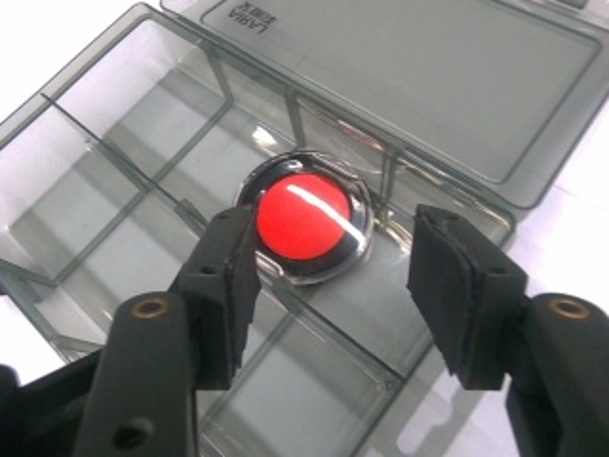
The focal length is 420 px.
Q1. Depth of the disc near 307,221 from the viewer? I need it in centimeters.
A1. 17.5 centimeters

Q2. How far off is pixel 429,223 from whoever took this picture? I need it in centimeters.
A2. 9.4 centimeters

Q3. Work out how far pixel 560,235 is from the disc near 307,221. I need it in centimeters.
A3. 10.5 centimeters

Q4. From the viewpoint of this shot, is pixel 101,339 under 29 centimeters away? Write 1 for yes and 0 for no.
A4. 1

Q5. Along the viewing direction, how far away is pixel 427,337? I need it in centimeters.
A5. 16.2 centimeters

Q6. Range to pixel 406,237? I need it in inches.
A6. 7.0 inches

